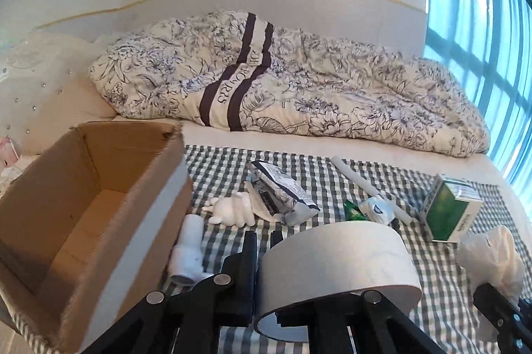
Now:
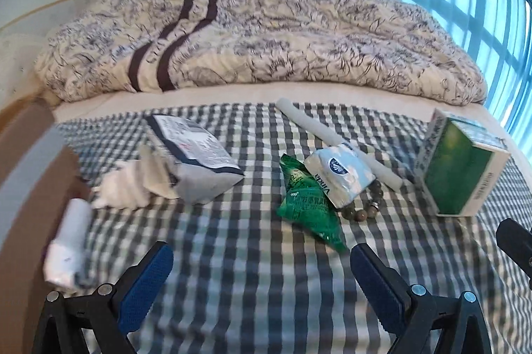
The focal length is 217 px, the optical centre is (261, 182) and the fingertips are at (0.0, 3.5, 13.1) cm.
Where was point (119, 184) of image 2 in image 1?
[235, 208]
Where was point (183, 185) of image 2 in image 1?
[293, 215]
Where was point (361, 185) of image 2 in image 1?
[388, 220]
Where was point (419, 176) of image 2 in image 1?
[423, 216]
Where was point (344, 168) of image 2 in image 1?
[381, 211]
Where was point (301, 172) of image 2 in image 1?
[356, 211]
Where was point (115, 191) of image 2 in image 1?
[231, 213]
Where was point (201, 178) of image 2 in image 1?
[303, 211]
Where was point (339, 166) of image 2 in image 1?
[378, 209]
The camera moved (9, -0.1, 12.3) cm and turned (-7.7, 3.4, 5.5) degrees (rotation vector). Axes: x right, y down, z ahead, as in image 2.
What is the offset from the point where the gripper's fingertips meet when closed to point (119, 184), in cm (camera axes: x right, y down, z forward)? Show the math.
Same point in image 1: (235, 208)
Lens distortion: too large to triangulate
Depth ≈ 18.5 cm
Right of the camera ≈ -14.4 cm
Down from the camera ≈ 0.2 cm
From the fingertips = (right, down, depth) - fingertips = (-14.4, 0.2, 18.5) - (0.0, 3.5, 13.1) = (-14.4, -3.3, 5.4) cm
Is that point where the fingertips would close? no
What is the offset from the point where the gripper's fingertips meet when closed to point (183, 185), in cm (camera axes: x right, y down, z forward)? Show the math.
Same point in image 1: (293, 215)
Lens distortion: small
With the camera's turn undone = (293, 215) rotated by (7.7, -3.4, -5.5) degrees = (281, 183)
Parallax in x = 281 - 183 = 98 px
Pixels from centre = 281 - 261 = 20 px
Depth = (focal length · move right - pixels from centre · move ahead) / parallax = (217 · 9 - 20 · 12.3) / 98 = (1953 - 246) / 98 = 1707 / 98 = 17.4 cm
Right of the camera ≈ -6.5 cm
Down from the camera ≈ 0.3 cm
From the fingertips = (right, down, depth) - fingertips = (-6.5, 0.3, 17.4) - (0.0, 3.5, 13.1) = (-6.5, -3.2, 4.3) cm
Is that point where the fingertips would close? no
